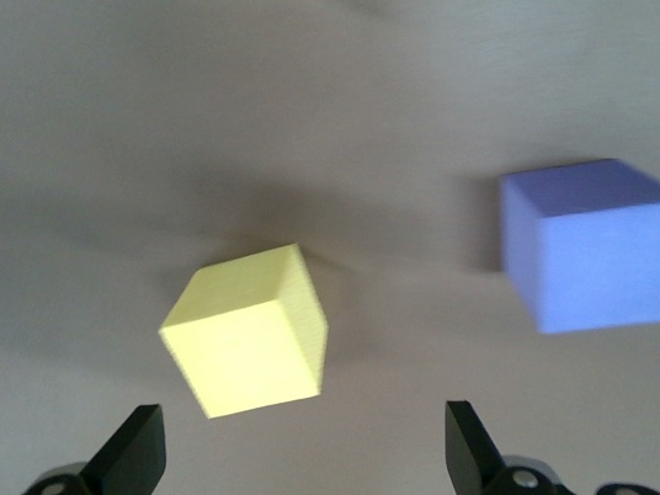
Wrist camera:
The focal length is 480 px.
Q: distance between the spot at pixel <92, 379> and the spot at pixel <139, 232>?
A: 12.4 cm
B: 8.2 cm
A: 12.4 cm
Can you tell how much farther the camera is from the spot at pixel <581, 362> than from the spot at pixel <352, 173>?
A: 2.2 cm
B: 4.3 cm
B: 4.3 cm
Where along the depth axis is the spot at pixel <92, 379>, counting from the camera?
A: 20.9 cm
B: 32.9 cm
B: 32.9 cm
Estimate the camera's range to the spot at pixel <84, 193>.
A: 26.9 cm
B: 39.3 cm
A: 26.9 cm
